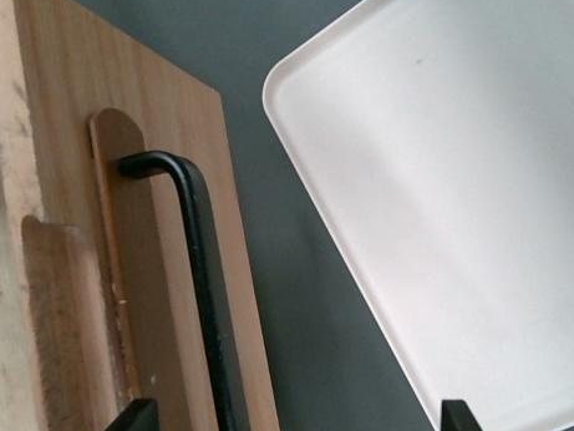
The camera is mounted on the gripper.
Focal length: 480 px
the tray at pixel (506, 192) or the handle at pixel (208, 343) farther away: tray
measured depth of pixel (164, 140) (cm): 23.6
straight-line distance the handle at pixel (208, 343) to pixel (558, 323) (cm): 30.8
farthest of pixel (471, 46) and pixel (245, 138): pixel (245, 138)
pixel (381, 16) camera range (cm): 42.6
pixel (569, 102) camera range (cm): 36.4
